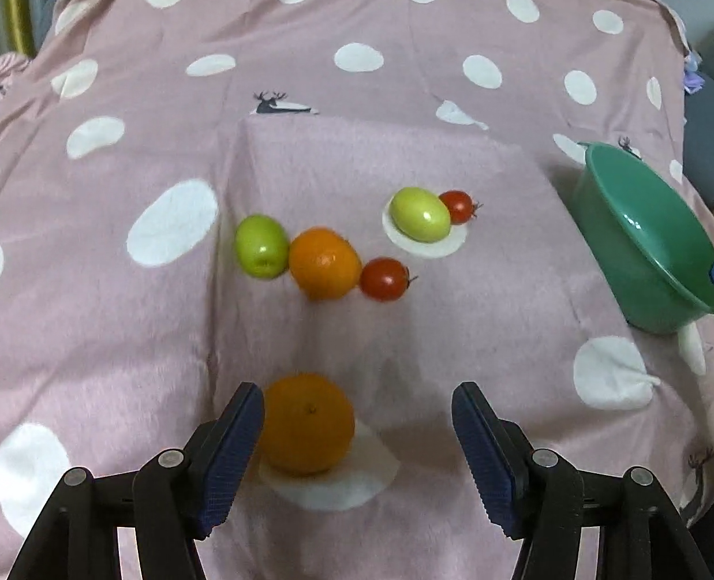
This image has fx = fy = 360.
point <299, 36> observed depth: 41 centimeters
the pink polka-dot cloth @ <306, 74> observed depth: 39 centimeters
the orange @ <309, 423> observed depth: 14 centimeters
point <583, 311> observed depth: 23 centimeters
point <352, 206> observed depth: 27 centimeters
